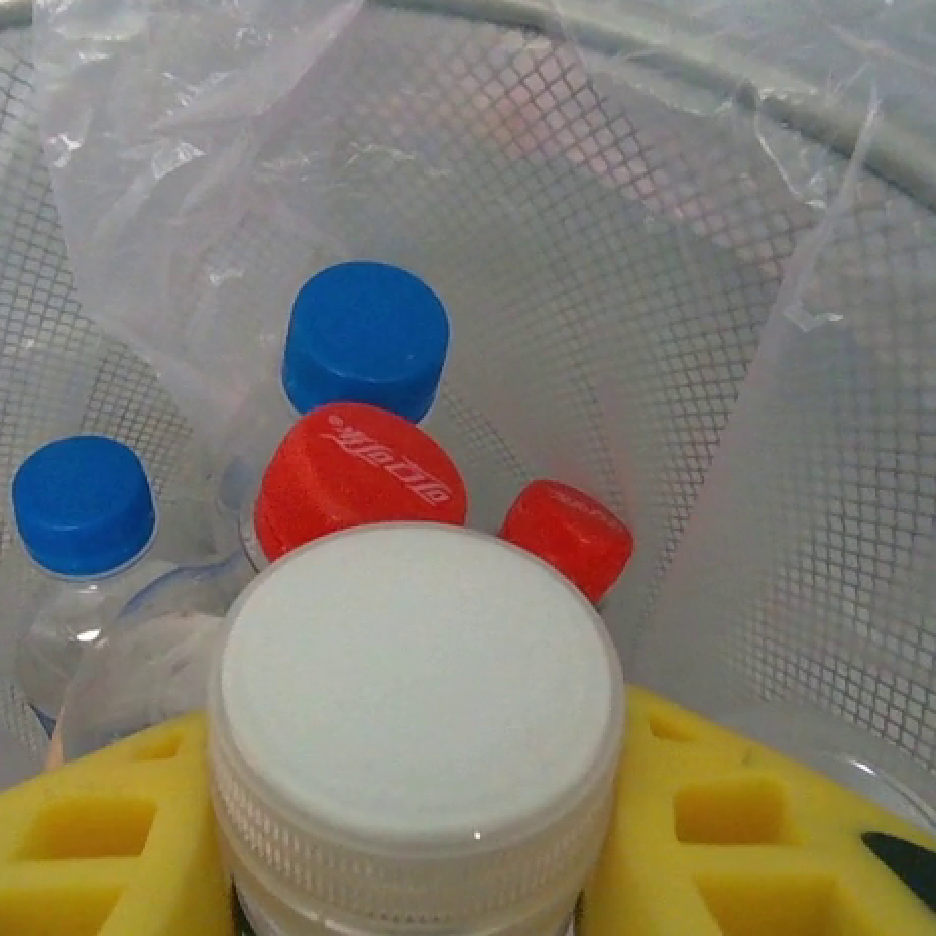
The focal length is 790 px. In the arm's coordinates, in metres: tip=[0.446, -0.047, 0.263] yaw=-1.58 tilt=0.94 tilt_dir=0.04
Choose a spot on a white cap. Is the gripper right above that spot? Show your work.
White cap: at (416, 705)
Where the gripper would land: (402, 751)
Gap right in the picture ≈ 0.003 m
Gap up in the picture ≈ -0.001 m
Picture right, in the arm's axes = (cos(yaw), sin(yaw)) = (cos(-1.58), sin(-1.58)) = (-0.009, -1.000)
Picture up, in the arm's axes = (-sin(yaw), cos(yaw)) = (1.000, -0.009)
Move = gap right × picture right + gap up × picture up = 0.003 × (-0.009, -1.000) + (-0.001) × (1.000, -0.009) = (-0.001, -0.003) m
New position = tip + move = (0.446, -0.047) + (-0.001, -0.003) = (0.445, -0.050) m
Distance to move = √((-0.001)² + (-0.003)²) = 0.003 m
Lined up (within 0.02 m)? 0.003 < 0.02, so yes
